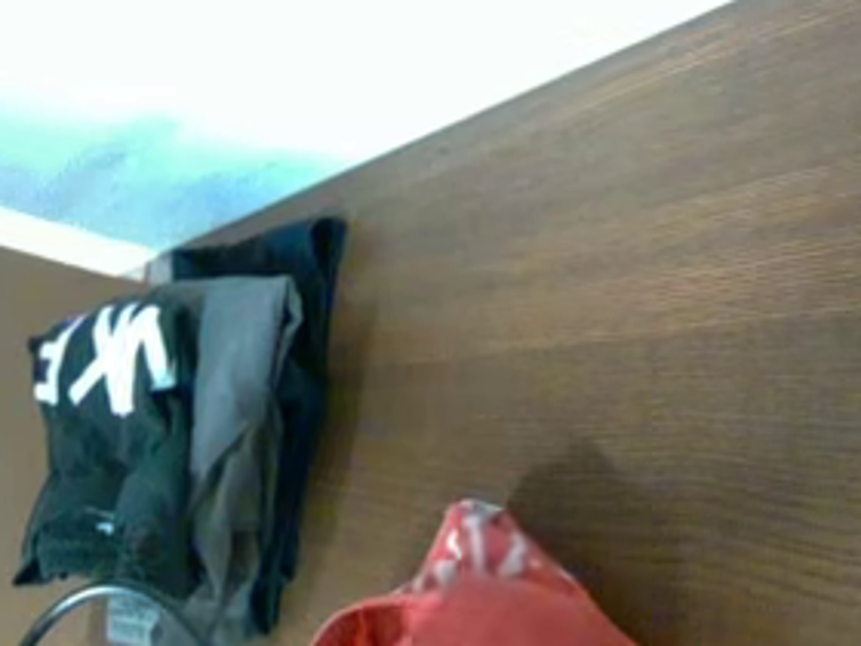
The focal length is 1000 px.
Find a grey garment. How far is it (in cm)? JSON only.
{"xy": [247, 309], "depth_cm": 65.3}
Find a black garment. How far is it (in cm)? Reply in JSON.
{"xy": [115, 355], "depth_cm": 69.9}
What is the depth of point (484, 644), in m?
0.354
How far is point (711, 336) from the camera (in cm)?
41.1
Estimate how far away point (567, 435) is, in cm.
47.5
